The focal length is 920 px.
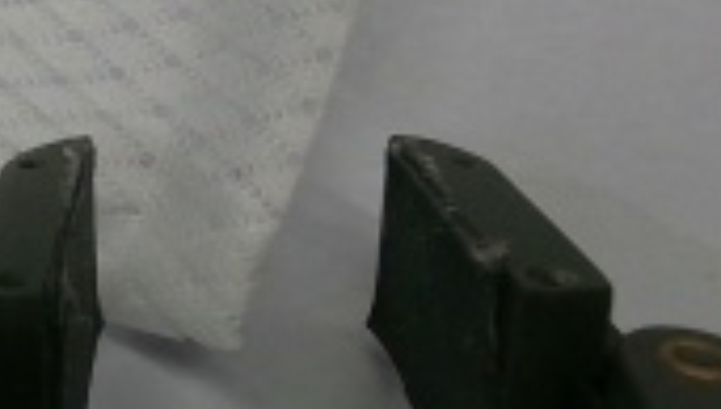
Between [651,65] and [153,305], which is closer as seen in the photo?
[153,305]

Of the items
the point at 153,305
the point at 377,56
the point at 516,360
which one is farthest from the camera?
the point at 377,56

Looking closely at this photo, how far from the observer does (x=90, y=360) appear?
9.0 cm

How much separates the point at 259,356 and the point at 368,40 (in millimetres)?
58

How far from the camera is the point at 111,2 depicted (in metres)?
0.148

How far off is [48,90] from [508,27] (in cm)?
7.8

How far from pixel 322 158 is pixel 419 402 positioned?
0.061m

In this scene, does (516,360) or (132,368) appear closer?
(516,360)

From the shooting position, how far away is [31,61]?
0.469ft

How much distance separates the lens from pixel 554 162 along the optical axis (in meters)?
0.153

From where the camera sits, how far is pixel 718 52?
16.2cm

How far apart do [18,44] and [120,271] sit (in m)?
0.049

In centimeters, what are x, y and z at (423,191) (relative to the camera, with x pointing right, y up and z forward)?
(0.6, 0.1, 9.4)

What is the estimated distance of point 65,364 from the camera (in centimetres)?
7.3

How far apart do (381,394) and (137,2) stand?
7.4cm

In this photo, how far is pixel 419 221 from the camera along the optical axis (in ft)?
0.311

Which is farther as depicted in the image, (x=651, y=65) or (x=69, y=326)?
(x=651, y=65)

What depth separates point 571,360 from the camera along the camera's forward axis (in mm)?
79

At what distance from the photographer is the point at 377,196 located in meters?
0.147

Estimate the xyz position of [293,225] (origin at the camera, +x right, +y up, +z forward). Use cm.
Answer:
(-1.1, -0.3, 14.2)

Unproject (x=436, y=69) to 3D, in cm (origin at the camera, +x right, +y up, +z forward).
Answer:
(1.2, 2.3, 15.8)

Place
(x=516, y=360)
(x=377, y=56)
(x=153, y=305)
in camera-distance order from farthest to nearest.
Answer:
(x=377, y=56) > (x=153, y=305) > (x=516, y=360)
